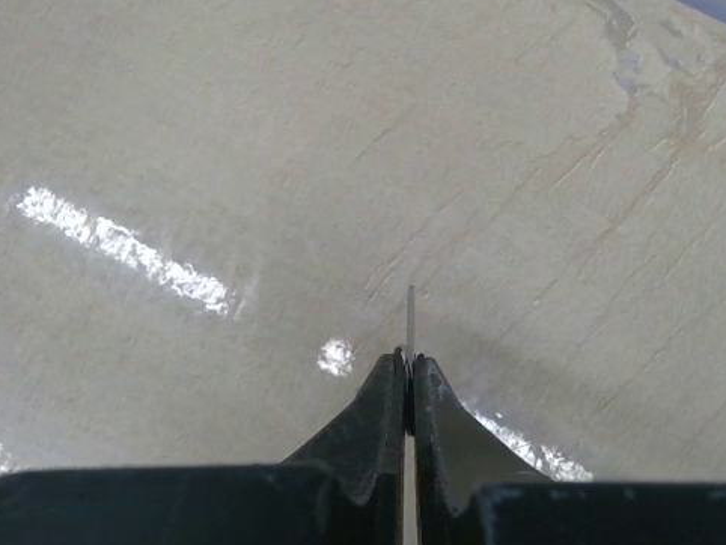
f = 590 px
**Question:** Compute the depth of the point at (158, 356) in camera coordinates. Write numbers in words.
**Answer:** Twenty centimetres

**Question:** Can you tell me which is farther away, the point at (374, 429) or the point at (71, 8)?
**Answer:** The point at (71, 8)

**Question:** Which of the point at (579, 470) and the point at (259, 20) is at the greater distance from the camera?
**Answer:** The point at (259, 20)

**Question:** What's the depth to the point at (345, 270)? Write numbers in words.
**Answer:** Twenty centimetres

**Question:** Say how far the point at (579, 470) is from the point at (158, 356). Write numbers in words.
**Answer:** Fourteen centimetres

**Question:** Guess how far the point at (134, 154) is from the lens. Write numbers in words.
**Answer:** Twenty-one centimetres

